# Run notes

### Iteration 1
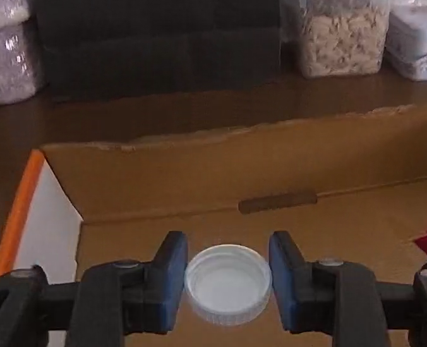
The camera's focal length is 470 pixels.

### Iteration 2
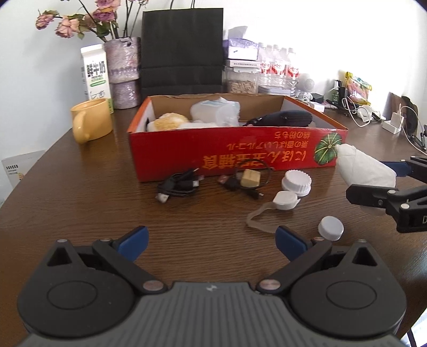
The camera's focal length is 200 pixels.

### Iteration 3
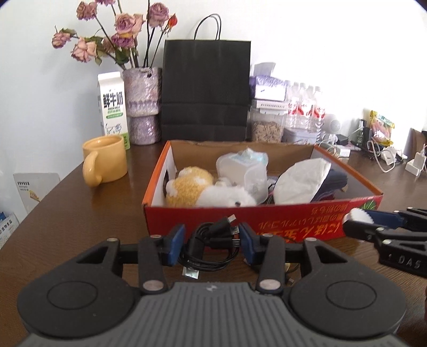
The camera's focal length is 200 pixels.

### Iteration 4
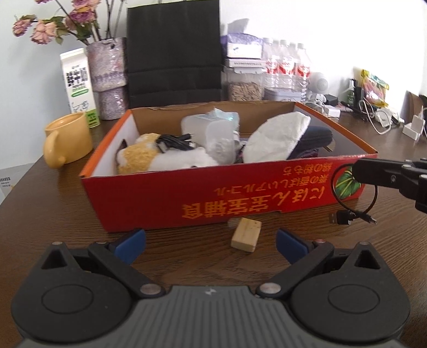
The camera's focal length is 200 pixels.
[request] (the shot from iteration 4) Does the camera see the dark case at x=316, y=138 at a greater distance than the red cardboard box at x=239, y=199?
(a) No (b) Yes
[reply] b
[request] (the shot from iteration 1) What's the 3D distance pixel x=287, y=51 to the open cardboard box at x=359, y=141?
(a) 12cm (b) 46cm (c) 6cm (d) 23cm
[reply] d
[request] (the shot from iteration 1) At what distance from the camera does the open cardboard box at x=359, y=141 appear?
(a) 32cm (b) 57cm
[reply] a
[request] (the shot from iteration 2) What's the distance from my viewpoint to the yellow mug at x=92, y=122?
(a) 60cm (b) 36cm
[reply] b
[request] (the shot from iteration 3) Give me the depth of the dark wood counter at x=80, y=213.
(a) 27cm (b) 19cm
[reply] a
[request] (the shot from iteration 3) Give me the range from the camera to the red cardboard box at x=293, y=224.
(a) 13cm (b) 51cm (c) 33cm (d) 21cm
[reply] d
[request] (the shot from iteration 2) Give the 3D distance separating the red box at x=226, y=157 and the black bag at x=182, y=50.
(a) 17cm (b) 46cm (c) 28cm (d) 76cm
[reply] b
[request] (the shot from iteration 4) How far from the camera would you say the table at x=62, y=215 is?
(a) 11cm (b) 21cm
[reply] b
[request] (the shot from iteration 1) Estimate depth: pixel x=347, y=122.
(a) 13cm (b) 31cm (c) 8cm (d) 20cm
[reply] b
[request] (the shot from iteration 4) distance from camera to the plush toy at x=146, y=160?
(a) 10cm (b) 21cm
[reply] b
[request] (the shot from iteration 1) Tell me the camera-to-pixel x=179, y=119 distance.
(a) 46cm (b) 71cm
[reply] a
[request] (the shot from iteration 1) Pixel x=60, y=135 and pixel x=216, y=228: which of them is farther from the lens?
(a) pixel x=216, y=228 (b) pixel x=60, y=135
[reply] b
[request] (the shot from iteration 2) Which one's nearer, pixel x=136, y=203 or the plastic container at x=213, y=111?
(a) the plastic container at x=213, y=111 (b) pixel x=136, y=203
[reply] b
